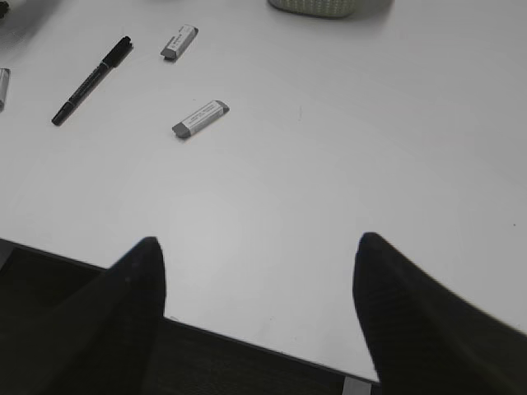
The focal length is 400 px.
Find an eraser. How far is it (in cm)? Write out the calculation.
Location: (207, 114)
Edges: (176, 135), (224, 103)
Size in the image = sqrt((224 - 176)**2 + (135 - 103)**2) = 58 px
True size ~ 6.2 cm
Depth = focal length * true size / size in the image = 400 * 6.2 / 58 = 42.8 cm
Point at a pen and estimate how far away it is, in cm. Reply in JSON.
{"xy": [123, 47], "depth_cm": 47.2}
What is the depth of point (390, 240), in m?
0.353
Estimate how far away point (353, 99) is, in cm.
43.7
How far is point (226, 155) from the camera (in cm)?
40.2
